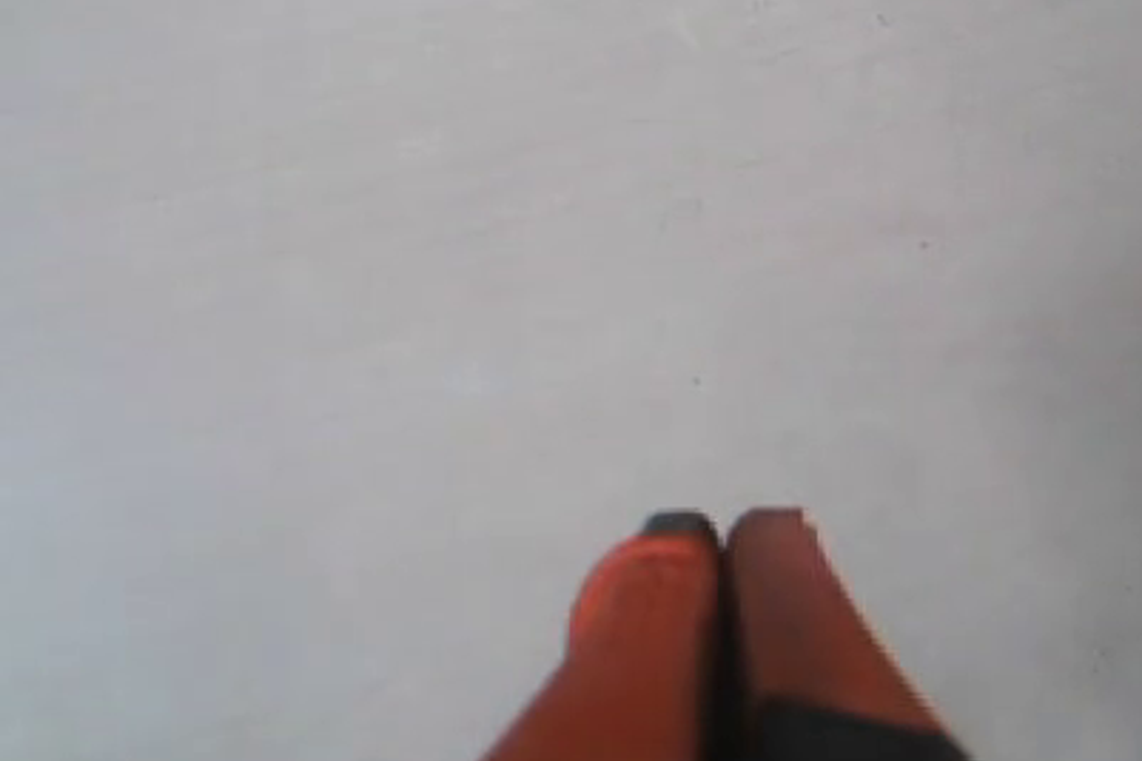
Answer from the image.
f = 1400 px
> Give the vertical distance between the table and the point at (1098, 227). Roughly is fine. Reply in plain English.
It's 0 centimeters up.
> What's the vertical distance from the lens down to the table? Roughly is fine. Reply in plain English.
The camera is at 26 centimeters.
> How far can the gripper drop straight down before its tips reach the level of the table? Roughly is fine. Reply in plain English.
The drop is 14 centimeters.
